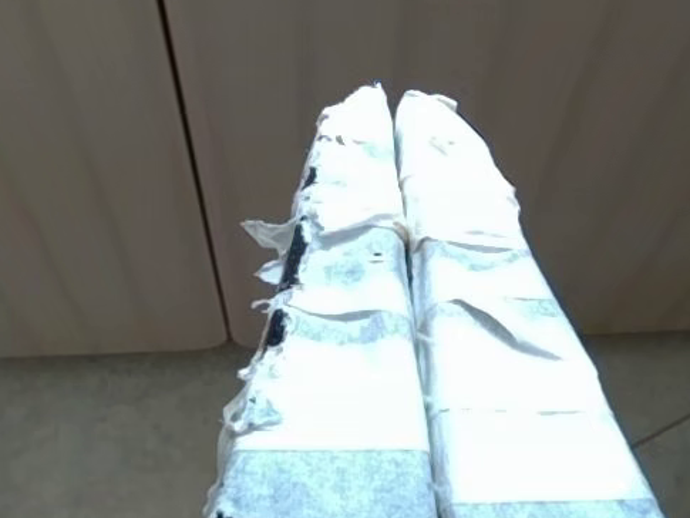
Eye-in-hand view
From the camera, how far is the surface at (679,61)? [cm] A rough figure will do.
45 centimeters.
How far back from the lens is the surface at (258,114)? [cm] A rough figure will do.
46 centimeters.
Let me check the distance from the surface at (258,114) to the surface at (187,160). [cm] A rough figure will do.
6 centimeters.
Need the farther of the surface at (120,457) and the surface at (528,167) from the camera.
The surface at (120,457).
Does the surface at (66,413) fall at a range of less than 50 centimeters from the camera?
Nope.
depth of the surface at (187,160)
[cm] A rough figure will do.
50 centimeters.
Estimate the distance from the camera to the surface at (103,266). [cm] A rough figure will do.
60 centimeters.
